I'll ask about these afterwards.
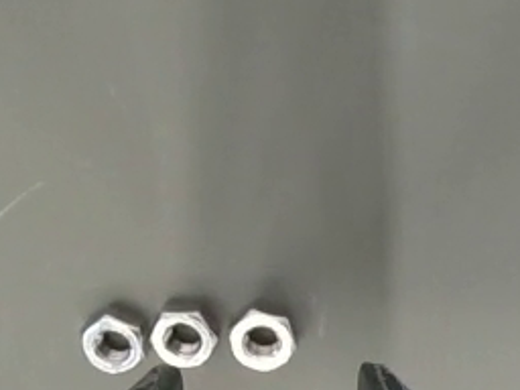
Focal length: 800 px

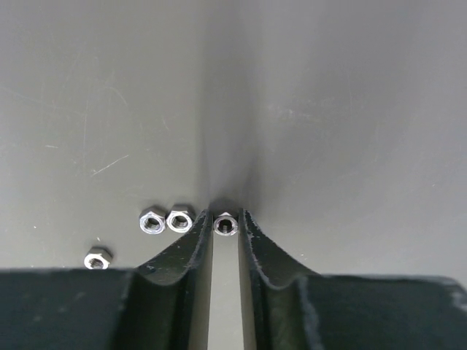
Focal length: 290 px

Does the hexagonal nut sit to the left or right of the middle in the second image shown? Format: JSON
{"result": "left"}
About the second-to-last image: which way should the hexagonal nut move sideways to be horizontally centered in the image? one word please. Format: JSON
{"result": "right"}
